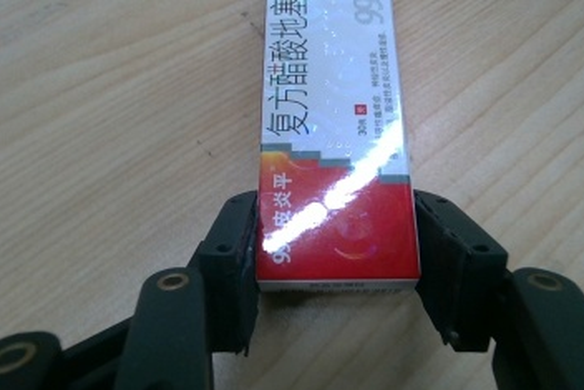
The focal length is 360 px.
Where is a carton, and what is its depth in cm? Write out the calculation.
Pixel: (335, 166)
Opposite edges: (261, 145), (403, 145)
Span in the image = 403 - 261 = 142 px
Real span: about 3.6 cm
Distance from the camera = focal length * real span / span in the image = 360 * 3.6 / 142 = 9.1 cm
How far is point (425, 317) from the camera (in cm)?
10.5
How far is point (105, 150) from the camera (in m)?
0.125
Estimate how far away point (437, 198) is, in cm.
8.9
